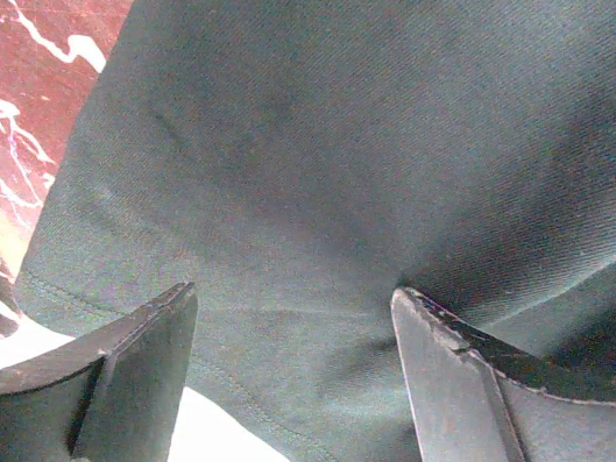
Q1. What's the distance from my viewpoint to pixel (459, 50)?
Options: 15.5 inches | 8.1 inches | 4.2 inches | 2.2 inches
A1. 4.2 inches

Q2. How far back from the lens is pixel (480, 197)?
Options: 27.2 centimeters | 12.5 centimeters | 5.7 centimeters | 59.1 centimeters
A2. 12.5 centimeters

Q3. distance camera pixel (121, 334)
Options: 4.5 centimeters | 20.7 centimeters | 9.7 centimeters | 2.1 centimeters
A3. 9.7 centimeters

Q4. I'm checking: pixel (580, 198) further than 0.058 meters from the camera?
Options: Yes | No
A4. Yes

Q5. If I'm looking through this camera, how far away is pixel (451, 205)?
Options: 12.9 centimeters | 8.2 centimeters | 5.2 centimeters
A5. 12.9 centimeters

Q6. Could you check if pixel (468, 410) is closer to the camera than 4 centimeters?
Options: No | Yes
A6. No

